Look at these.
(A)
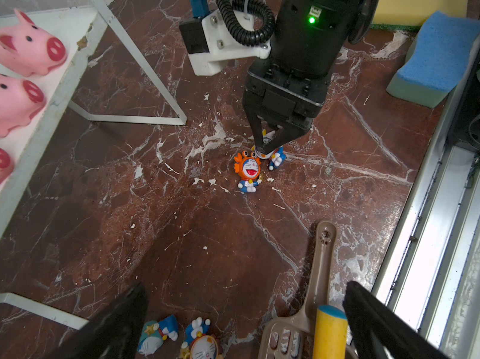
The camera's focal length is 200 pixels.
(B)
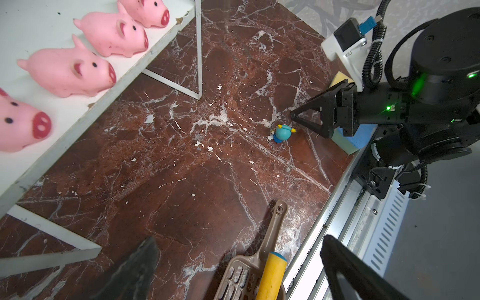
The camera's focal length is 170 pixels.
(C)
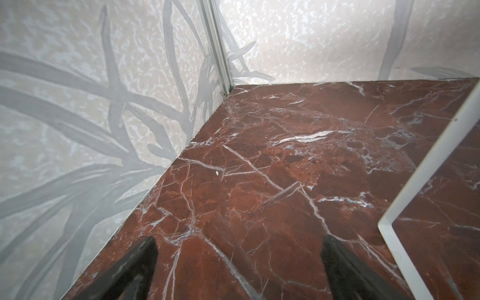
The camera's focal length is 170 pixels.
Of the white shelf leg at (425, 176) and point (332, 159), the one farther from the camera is point (332, 159).
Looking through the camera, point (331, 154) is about 247 mm away.
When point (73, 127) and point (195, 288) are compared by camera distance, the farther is point (73, 127).
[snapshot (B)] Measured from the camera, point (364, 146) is 382 mm away.
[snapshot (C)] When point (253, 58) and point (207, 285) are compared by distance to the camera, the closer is point (207, 285).
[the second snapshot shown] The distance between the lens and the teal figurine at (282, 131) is 324 mm.
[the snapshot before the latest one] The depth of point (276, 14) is 538 mm.
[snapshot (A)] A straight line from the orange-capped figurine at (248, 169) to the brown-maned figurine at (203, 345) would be 181 mm long.
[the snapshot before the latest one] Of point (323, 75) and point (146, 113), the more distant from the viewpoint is point (323, 75).
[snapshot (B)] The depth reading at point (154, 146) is 299 mm.
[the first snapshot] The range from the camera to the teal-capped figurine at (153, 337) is 219 mm.
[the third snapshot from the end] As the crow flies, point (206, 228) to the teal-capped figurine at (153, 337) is 120 mm.
